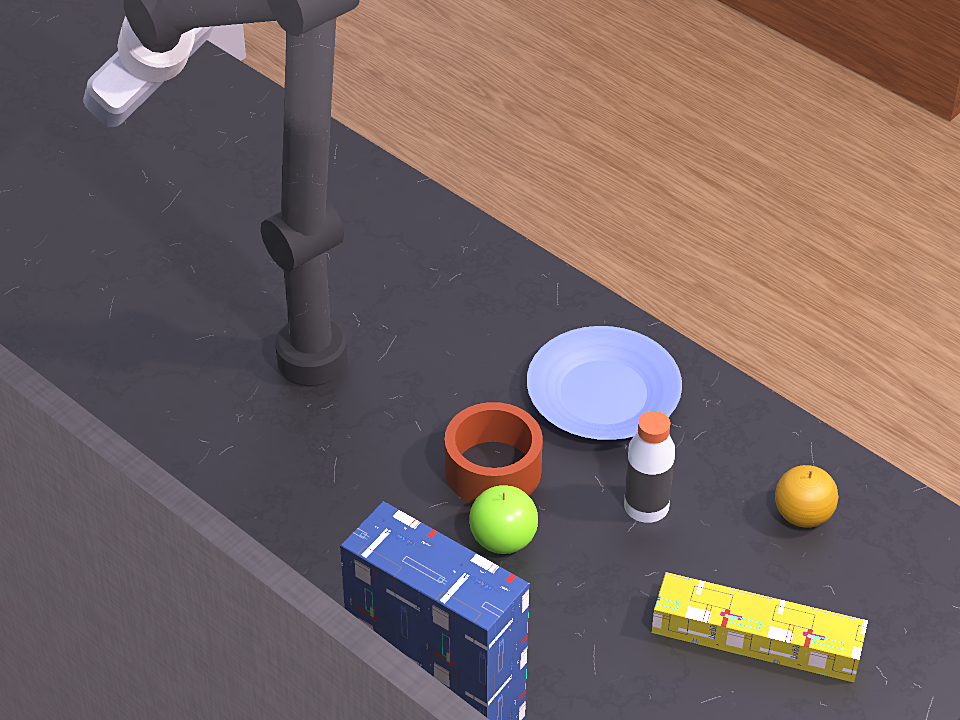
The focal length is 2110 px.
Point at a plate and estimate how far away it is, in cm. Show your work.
Location: (602, 381)
Edge pixels: (527, 383), (681, 383)
Apparent size = 681 - 527 = 154 px
Actual size: about 15.8 cm
Distance from the camera = focal length * actual size / apparent size = 2110 * 15.8 / 154 = 216.5 cm
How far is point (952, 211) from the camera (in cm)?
330.3
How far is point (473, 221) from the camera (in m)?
2.355
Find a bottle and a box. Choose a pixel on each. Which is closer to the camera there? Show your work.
Bottle: pixel (650, 469), depth: about 200.0 cm
Box: pixel (441, 608), depth: about 172.5 cm
Compare the depths: 172.5 < 200.0
Answer: box
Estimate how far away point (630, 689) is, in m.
1.923
